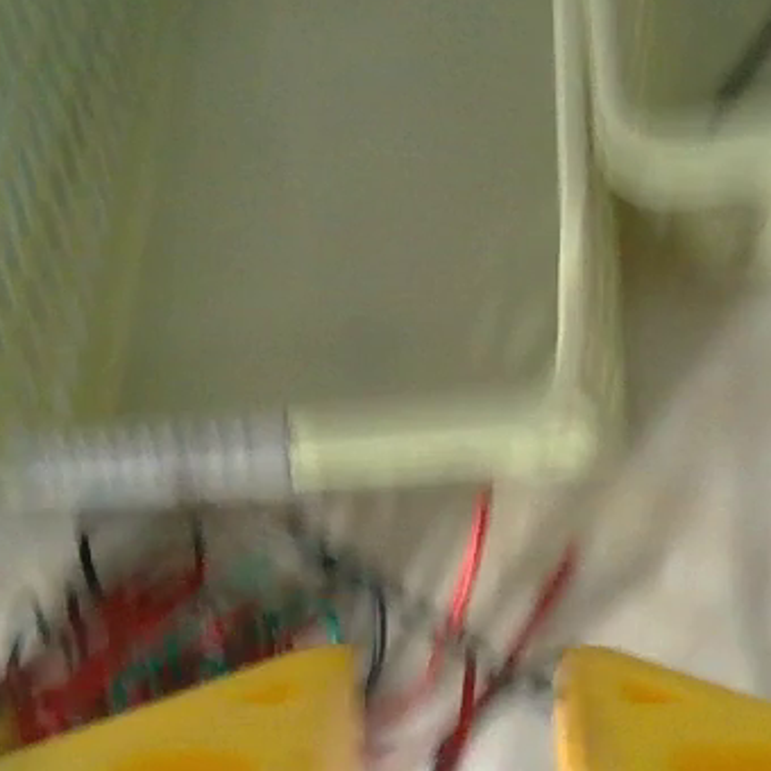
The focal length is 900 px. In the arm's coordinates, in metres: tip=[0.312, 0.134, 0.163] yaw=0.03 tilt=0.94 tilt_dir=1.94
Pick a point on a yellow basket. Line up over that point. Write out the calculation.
Yellow basket: pixel (264, 230)
Spot straight below the gripper: (704, 720)
Gap right in the image ≈ -0.136 m
Gap up in the image ≈ 0.166 m
Image right, in the arm's axes = (cos(yaw), sin(yaw)) = (cos(0.03), sin(0.03)) = (1.000, 0.030)
Image up, in the arm's axes = (-sin(yaw), cos(yaw)) = (-0.030, 1.000)
Move = gap right × image right + gap up × image up = -0.136 × (1.000, 0.030) + 0.166 × (-0.030, 1.000) = (-0.141, 0.162) m
Target = tip + move = (0.312, 0.134) + (-0.141, 0.162) = (0.171, 0.296) m
Length of the move = √((-0.141)² + 0.162²) = 0.215 m
Lined up before moving (within 0.02 m)? 0.215 ≥ 0.02, so no
